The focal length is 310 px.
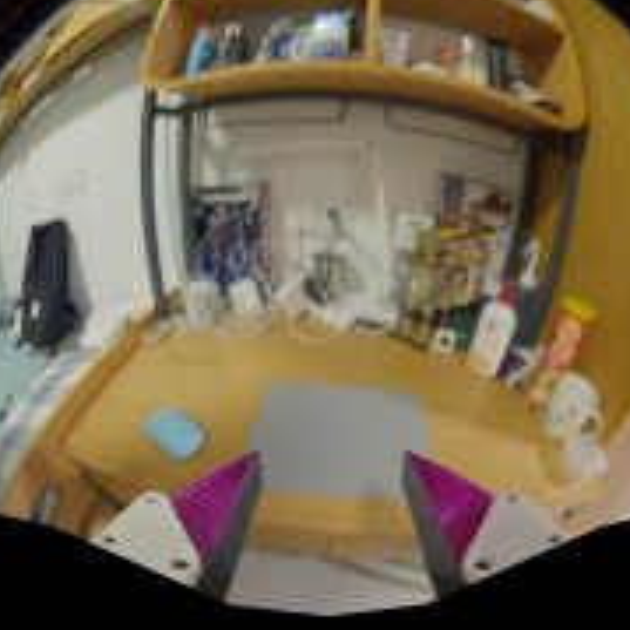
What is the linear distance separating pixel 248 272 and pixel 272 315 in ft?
0.496

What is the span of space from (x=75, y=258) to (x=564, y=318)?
1.567 m

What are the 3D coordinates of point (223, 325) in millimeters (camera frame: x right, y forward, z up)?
(-224, 733, -23)

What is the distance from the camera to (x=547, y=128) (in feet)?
1.412

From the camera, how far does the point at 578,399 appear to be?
370mm

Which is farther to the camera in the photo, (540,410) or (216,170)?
(216,170)

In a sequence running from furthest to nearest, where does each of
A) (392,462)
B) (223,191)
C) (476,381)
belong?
(223,191) → (476,381) → (392,462)

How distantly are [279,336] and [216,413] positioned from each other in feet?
0.873

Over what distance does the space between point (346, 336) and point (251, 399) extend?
289 mm

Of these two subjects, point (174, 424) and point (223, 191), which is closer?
point (174, 424)

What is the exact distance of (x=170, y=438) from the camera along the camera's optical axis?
0.404 metres

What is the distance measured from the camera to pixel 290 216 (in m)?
0.820

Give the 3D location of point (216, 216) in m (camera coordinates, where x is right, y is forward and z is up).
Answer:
(-0.263, 0.766, 0.266)

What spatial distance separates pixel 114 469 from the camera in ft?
1.123

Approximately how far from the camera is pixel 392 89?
52.7 centimetres

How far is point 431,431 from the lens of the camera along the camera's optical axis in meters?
0.456

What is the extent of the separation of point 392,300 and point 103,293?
1065 millimetres

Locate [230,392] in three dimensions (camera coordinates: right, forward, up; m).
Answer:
(-0.152, 0.524, -0.136)

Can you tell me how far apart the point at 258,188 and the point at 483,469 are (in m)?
0.774

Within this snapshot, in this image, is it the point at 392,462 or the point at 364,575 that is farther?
the point at 364,575

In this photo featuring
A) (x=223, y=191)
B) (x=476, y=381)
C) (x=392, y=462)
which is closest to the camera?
(x=392, y=462)

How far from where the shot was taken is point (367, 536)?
1.003ft

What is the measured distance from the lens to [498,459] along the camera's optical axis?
39.2cm
